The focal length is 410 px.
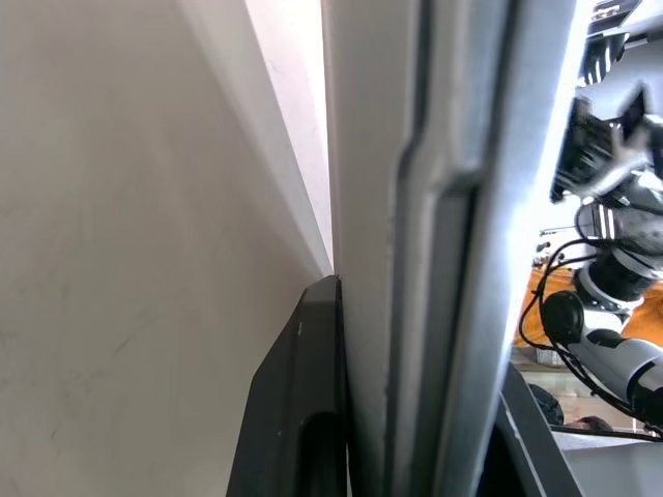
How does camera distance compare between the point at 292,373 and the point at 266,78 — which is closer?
the point at 292,373

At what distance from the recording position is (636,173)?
0.38 m

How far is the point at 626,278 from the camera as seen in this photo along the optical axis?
16.63 inches

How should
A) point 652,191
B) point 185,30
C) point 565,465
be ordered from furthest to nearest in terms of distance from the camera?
1. point 652,191
2. point 185,30
3. point 565,465

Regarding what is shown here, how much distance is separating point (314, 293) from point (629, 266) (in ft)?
1.51

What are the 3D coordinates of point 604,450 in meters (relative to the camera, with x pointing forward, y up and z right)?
(0.322, -0.163, 0.219)

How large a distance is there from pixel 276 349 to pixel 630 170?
440 mm

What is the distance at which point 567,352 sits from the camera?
45.4cm

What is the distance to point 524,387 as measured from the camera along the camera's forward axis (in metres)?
0.07

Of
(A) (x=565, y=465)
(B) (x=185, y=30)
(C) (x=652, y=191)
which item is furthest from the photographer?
(C) (x=652, y=191)

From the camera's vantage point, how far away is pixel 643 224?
39.3 centimetres

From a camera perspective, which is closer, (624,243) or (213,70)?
(213,70)

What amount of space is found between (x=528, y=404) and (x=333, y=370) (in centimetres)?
3.3

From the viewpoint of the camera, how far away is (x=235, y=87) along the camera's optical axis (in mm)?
188

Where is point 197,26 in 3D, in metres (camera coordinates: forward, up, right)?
(0.176, 0.097, -0.059)

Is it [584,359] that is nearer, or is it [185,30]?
[185,30]

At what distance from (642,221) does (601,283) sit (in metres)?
0.08

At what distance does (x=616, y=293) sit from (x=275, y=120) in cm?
42.0

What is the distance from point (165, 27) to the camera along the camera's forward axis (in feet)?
0.53

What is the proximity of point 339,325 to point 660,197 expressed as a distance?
17.32 inches

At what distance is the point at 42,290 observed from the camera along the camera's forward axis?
0.323ft

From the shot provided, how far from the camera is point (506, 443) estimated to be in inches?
2.44

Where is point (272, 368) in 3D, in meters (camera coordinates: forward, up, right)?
(0.066, -0.019, -0.009)
